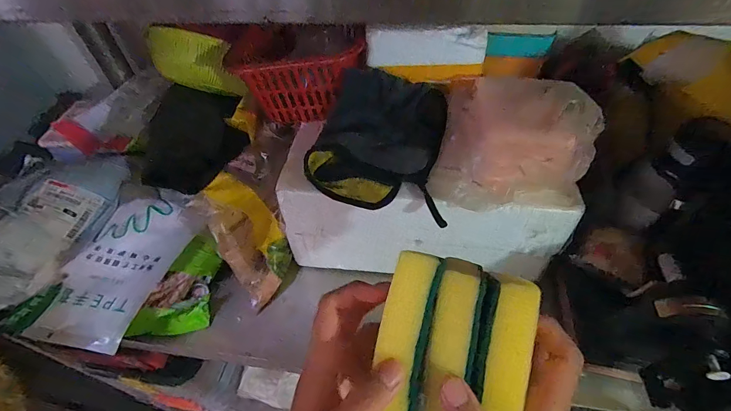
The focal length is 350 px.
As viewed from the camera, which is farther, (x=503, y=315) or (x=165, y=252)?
(x=165, y=252)

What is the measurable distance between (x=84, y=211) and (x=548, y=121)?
62.8 centimetres

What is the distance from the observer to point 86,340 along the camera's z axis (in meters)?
0.385

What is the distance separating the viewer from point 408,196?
397 millimetres

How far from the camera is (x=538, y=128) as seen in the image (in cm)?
35.2

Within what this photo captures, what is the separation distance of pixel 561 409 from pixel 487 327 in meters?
0.063

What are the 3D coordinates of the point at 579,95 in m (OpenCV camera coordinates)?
(0.228, -0.116, 0.373)

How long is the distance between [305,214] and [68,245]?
1.115 ft

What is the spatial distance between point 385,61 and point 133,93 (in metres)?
0.515

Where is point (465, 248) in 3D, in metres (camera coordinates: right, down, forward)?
(0.126, 0.054, 0.441)

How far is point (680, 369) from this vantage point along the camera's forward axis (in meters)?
0.371

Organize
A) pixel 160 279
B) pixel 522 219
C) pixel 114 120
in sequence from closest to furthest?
pixel 522 219 < pixel 160 279 < pixel 114 120

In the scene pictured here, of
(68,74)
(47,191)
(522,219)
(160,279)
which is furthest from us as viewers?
(68,74)

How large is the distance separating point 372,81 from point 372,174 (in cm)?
11.8

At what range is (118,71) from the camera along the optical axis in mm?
695

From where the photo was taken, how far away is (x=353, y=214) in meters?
0.430

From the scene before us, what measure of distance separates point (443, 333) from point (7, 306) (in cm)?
51.7

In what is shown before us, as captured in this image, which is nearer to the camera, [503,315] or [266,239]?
[503,315]

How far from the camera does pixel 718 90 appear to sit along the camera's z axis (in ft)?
1.301

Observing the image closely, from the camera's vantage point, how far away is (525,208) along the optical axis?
1.260 ft

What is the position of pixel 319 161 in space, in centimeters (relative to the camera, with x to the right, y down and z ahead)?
(-5.3, -5.1, 40.7)

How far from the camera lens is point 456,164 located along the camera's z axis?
39.1cm
